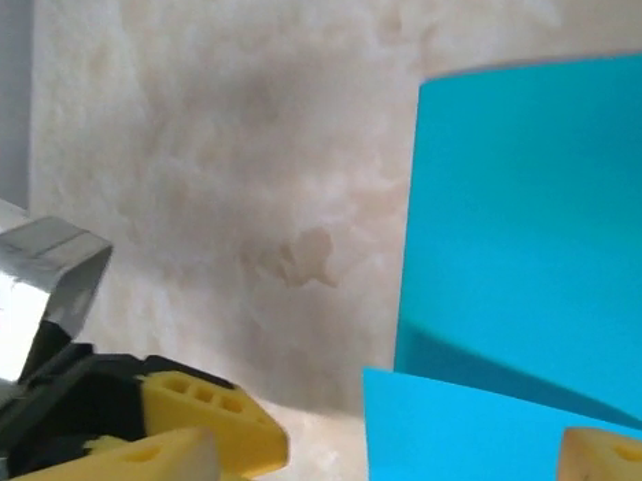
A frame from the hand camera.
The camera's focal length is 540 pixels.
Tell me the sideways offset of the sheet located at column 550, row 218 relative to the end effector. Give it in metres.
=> Right by 0.051 m
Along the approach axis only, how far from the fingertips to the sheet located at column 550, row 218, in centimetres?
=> 8.8 cm
